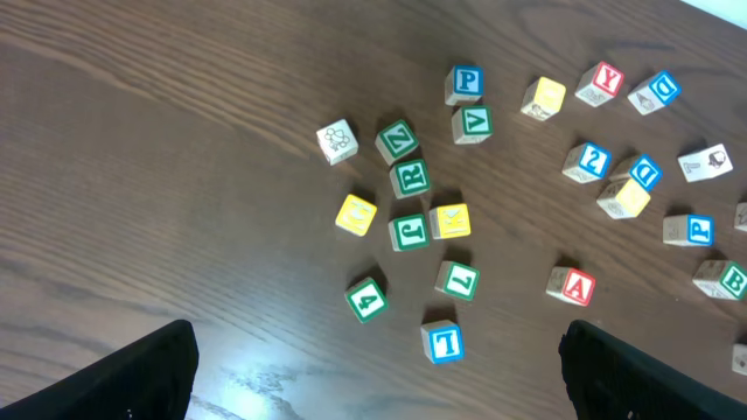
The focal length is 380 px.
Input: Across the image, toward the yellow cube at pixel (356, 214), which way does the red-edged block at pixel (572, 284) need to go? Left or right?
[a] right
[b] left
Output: b
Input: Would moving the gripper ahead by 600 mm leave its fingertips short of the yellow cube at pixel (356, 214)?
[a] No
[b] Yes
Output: a
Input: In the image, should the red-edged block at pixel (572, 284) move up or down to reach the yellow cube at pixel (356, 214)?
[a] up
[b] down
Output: a
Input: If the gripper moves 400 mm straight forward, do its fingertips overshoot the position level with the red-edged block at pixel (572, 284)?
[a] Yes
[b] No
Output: a
